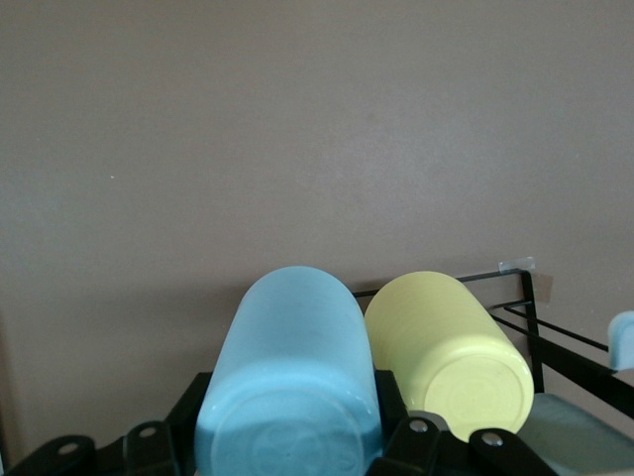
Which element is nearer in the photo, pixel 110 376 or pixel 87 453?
pixel 87 453

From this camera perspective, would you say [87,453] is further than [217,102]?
No

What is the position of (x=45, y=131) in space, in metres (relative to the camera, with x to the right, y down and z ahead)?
(-0.227, -0.091, 0.313)

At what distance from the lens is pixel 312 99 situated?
1.037 feet

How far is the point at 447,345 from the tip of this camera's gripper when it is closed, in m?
0.068

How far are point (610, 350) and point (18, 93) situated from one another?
437 millimetres

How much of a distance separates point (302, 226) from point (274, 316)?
18.1cm

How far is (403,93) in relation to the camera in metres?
0.317

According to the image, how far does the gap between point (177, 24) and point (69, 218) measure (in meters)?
0.183

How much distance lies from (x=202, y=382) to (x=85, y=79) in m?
0.290

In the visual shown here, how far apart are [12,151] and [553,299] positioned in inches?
18.53

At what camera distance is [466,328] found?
17.2cm

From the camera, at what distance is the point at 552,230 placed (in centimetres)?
32.4

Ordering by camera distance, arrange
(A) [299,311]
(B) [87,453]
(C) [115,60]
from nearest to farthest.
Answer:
(B) [87,453], (A) [299,311], (C) [115,60]

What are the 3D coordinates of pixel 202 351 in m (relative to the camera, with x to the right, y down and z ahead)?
(-0.099, 0.092, 0.324)

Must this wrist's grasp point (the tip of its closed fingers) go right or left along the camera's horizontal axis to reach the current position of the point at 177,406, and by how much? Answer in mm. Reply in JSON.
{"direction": "left", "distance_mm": 38}

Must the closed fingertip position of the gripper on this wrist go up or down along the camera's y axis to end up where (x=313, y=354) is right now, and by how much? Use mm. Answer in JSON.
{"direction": "up", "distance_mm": 27}

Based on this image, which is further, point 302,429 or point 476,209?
point 476,209

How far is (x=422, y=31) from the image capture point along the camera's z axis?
0.315m

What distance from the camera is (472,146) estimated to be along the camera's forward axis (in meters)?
0.320

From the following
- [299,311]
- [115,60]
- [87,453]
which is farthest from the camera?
[115,60]

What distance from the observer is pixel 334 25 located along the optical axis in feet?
1.028

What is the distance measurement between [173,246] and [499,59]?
31.3cm

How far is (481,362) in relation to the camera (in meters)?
0.162

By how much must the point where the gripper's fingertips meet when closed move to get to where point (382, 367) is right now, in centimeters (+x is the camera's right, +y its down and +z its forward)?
(4.3, 0.4, 3.8)

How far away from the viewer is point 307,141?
1.042 feet

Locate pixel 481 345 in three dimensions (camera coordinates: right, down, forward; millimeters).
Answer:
(69, 44, 163)
